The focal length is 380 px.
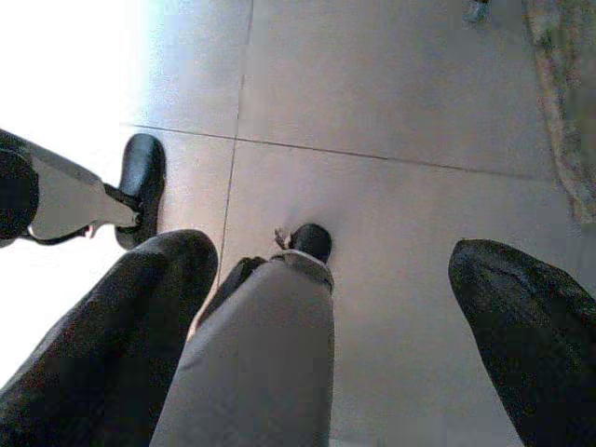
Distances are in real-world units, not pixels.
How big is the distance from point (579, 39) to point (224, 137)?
54.5 centimetres

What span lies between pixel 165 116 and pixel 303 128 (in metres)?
0.224

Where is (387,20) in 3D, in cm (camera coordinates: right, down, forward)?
(13.4, -29.6, 56.1)

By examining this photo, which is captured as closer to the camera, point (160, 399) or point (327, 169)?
point (160, 399)

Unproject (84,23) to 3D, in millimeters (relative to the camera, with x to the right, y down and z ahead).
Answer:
(-341, -311, 599)

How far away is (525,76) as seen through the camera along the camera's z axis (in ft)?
1.865

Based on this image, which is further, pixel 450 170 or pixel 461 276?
pixel 450 170

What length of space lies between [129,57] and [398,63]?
0.420 meters

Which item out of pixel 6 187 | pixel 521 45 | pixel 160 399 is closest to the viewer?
pixel 160 399

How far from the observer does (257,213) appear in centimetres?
61.8

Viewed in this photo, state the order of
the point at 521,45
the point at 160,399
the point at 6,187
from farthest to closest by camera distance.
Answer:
the point at 521,45 > the point at 6,187 > the point at 160,399

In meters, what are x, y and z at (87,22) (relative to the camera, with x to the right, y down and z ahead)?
(-0.336, -0.313, 0.599)

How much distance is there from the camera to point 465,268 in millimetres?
93

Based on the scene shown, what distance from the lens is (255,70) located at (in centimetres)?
58.7

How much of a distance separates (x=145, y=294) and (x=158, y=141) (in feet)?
1.958

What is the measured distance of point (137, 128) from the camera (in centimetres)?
61.4

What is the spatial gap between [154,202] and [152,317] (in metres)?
0.583

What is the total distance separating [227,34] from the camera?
583mm

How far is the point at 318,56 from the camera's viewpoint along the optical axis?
57.8 centimetres

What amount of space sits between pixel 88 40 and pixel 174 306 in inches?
26.74

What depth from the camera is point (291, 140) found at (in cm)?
59.9

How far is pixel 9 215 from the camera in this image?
0.955 feet

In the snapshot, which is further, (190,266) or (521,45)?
(521,45)
